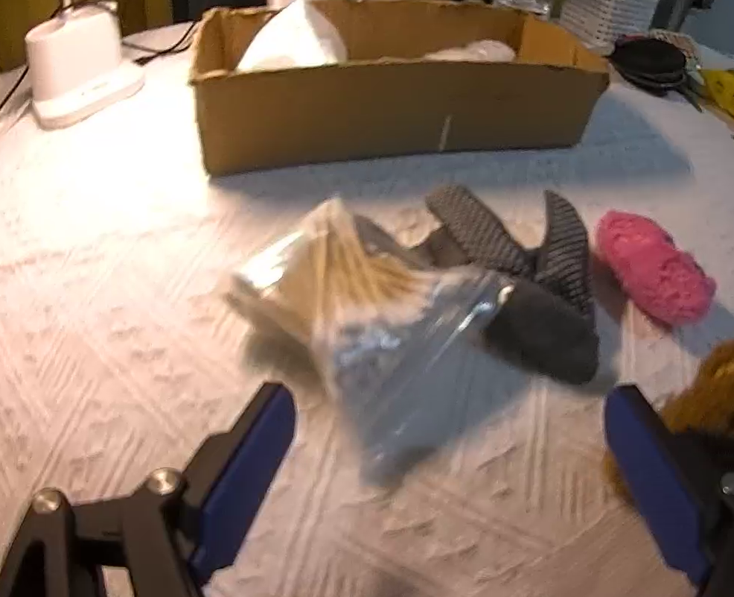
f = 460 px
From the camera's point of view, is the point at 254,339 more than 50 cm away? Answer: no
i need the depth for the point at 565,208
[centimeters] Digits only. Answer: 20
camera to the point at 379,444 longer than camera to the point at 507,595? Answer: yes
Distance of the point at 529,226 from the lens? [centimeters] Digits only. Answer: 24
